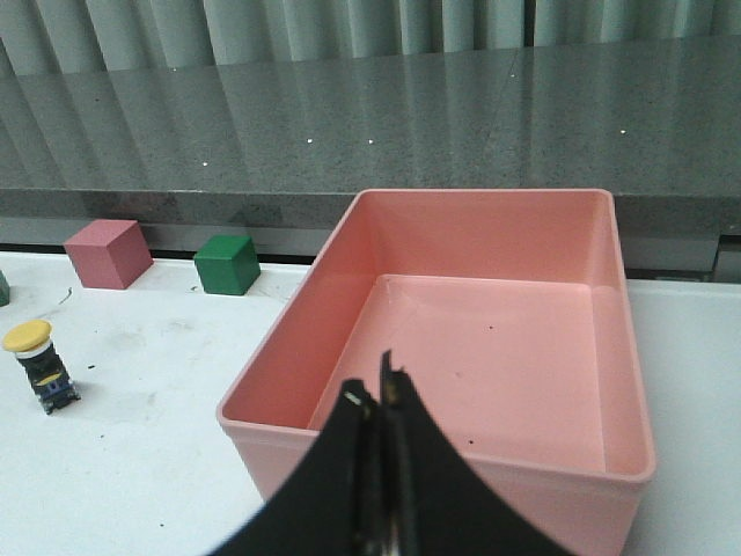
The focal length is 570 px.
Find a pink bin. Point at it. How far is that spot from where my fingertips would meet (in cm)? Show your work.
Where the fingertips would meet: pixel (381, 421), depth ≈ 11.7 cm
Pink bin: pixel (492, 292), depth ≈ 57.3 cm
Forward = object depth − fingertip depth = 57.3 − 11.7 = 45.6 cm
Right of the fingertips ≈ 12.3 cm
Down from the fingertips ≈ -0.4 cm
Distance = √(forward² + right² + down²) = √(45.6² + 12.3² + (-0.4)²) = 47.2 cm
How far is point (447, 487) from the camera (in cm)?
7.5
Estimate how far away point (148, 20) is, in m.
1.285
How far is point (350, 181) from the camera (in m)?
0.628
